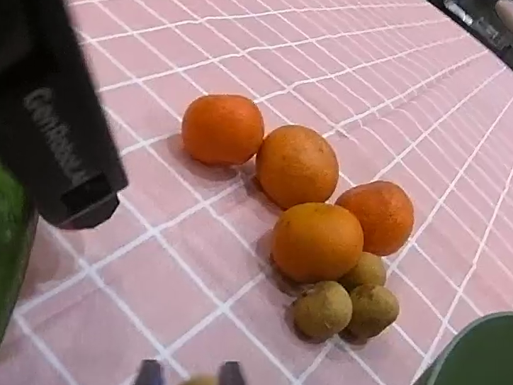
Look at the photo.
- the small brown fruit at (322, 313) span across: 2.7 centimetres
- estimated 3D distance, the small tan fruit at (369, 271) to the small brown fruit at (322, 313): 4.4 centimetres
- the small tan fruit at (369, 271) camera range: 25.4 centimetres
